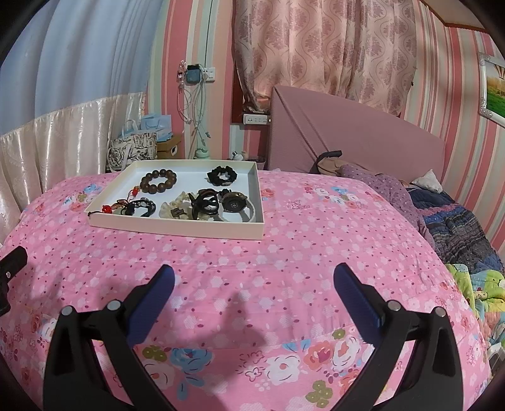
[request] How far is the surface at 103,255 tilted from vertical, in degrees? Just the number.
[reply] 90
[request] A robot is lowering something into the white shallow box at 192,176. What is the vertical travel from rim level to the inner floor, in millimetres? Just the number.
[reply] 29
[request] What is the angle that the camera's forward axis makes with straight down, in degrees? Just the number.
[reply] 57
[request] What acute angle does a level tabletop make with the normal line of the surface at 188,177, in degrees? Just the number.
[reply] 86
